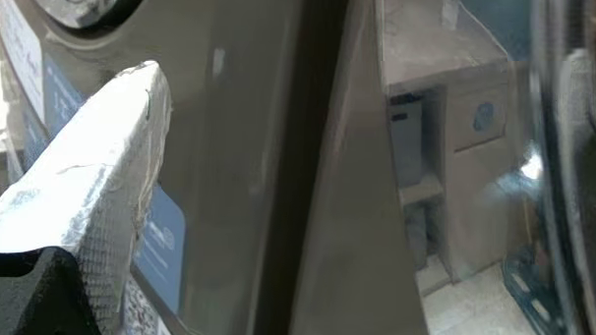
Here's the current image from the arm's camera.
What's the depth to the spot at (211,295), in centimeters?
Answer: 45.5
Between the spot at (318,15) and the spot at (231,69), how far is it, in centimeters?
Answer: 5.9
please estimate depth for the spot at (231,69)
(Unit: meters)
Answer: 0.356
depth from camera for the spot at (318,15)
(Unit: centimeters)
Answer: 33.0
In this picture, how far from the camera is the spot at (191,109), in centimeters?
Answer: 38.1
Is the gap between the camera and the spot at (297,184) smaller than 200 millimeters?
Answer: nope
